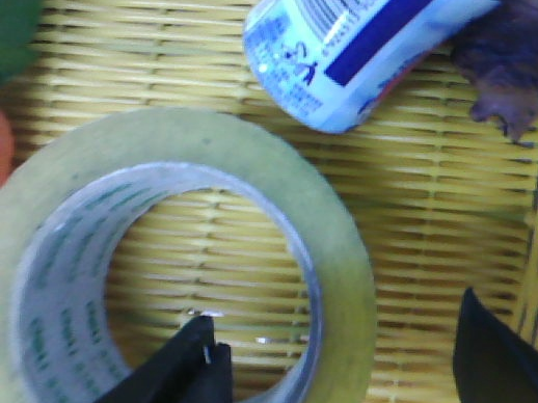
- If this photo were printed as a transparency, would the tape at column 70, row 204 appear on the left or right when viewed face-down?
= right
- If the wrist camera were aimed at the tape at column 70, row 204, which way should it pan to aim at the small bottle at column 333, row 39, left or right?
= right
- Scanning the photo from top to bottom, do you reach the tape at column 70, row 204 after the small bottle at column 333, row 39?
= yes
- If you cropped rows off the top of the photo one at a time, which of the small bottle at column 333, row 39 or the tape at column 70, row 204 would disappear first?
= the small bottle
